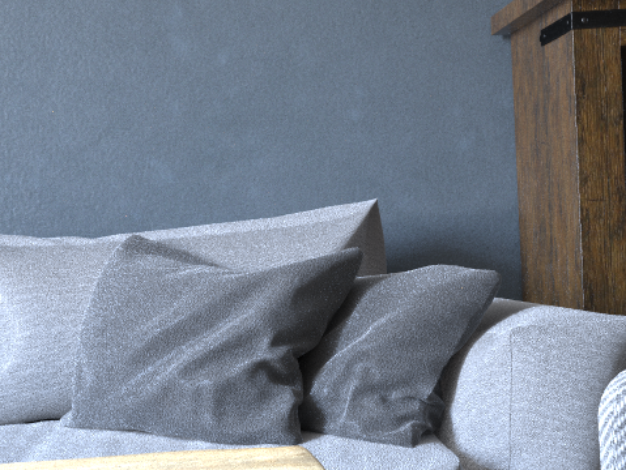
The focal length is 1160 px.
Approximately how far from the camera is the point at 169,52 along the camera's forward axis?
8.22 ft

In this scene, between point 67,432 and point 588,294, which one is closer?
point 67,432

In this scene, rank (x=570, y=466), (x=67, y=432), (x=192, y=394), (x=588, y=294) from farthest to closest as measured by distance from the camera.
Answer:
(x=588, y=294)
(x=67, y=432)
(x=192, y=394)
(x=570, y=466)

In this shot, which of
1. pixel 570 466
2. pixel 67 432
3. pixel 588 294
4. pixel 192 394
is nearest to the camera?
pixel 570 466

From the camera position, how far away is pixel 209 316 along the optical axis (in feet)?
6.04

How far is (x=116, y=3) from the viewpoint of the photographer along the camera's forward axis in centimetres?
249

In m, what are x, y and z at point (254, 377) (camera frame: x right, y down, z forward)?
(-0.09, 0.22, 1.79)

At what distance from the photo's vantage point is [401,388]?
1.78 meters

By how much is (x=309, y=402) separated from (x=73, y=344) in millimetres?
494

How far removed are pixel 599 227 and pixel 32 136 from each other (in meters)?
1.18

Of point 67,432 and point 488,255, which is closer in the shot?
point 67,432

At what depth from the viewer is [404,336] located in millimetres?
1781

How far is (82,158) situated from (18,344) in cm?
55

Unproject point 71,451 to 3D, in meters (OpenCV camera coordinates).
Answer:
(-0.38, 0.34, 1.80)

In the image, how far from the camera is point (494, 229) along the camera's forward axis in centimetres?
257

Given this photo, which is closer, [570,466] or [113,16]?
[570,466]

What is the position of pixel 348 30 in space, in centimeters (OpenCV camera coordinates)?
(7, -44, 254)

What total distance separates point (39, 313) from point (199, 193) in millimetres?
550

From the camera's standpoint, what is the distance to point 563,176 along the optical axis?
2243 mm

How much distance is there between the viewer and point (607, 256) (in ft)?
7.10

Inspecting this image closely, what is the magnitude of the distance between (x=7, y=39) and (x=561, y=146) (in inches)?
45.9

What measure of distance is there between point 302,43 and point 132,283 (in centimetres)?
80

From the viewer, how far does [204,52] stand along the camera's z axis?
251 centimetres
